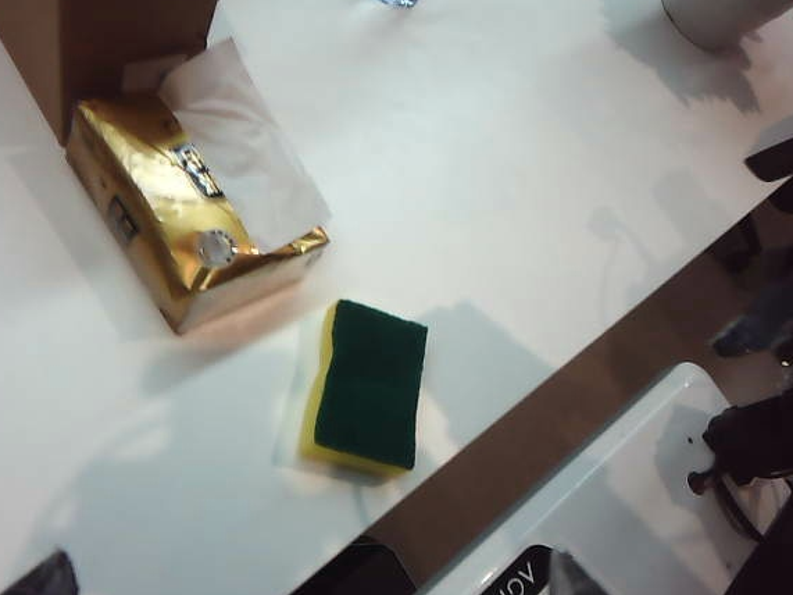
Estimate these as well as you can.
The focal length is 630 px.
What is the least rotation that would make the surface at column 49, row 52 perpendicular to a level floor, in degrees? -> roughly 3°
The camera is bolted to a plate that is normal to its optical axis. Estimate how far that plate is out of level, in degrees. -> roughly 37°
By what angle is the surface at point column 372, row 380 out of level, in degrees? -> roughly 4°
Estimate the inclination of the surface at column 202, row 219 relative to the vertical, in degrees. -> roughly 77°
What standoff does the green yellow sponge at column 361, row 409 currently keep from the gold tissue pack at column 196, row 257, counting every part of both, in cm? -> roughly 3.0 cm
